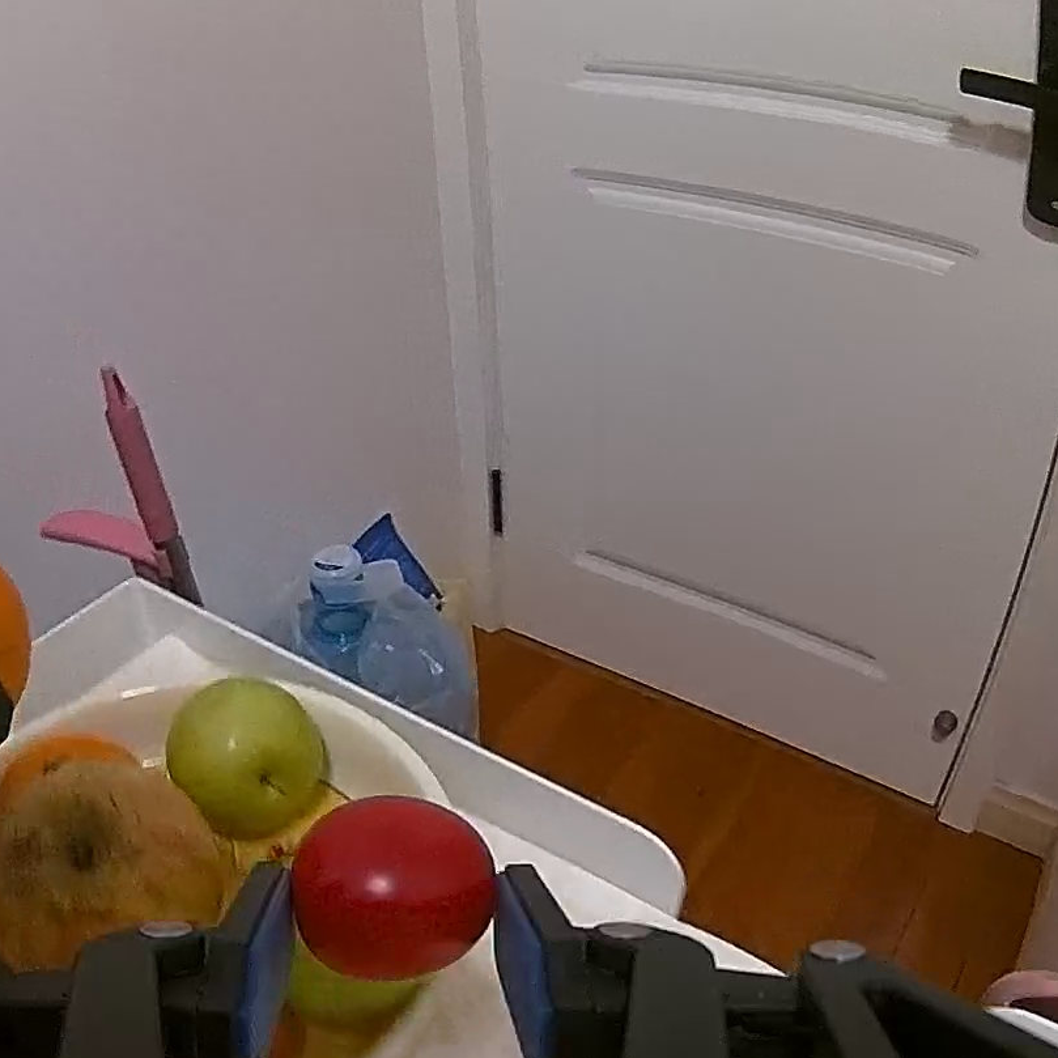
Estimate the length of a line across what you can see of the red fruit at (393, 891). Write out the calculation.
Physical span ≈ 2.7 cm
Opposite edges: (393, 797), (393, 980)
Span in pixels = 980 - 797 = 183 px
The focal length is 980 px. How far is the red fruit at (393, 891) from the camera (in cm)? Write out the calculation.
Depth = focal length · physical span / span in pixels = 980 · 2.7 / 183 = 14.5 cm
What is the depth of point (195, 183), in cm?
93.0
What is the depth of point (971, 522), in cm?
99.9
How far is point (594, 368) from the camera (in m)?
1.244
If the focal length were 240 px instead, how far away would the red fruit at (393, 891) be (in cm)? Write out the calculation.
Depth = focal length · physical span / span in pixels = 240 · 2.7 / 183 = 3.5 cm
